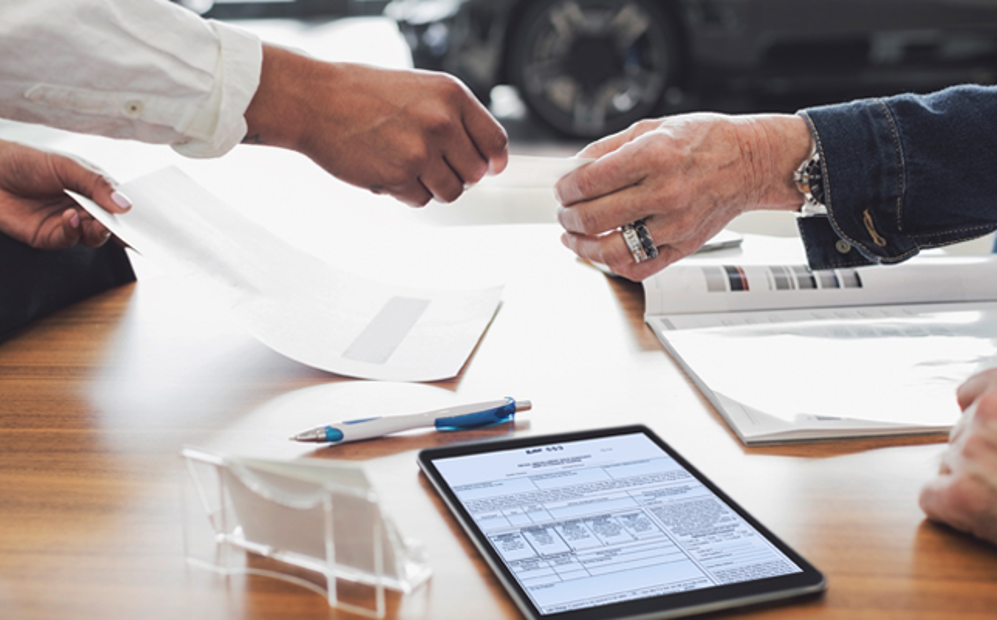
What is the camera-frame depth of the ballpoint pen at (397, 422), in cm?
69.7
